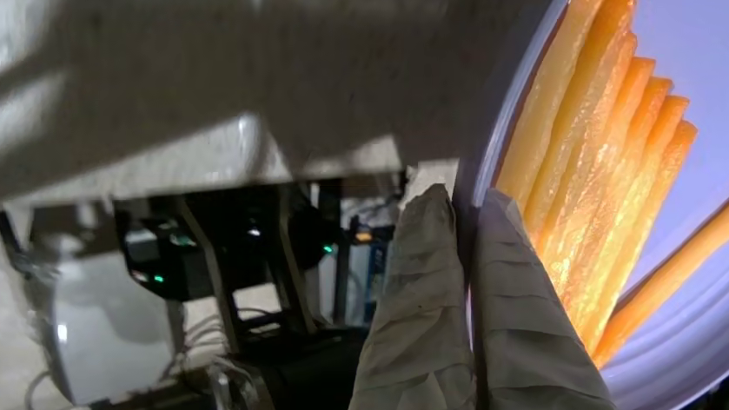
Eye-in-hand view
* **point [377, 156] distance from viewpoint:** 20.1 centimeters.
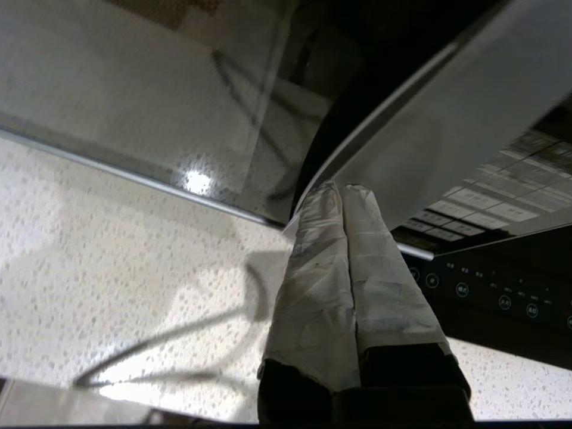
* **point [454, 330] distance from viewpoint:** 33.6 centimeters.
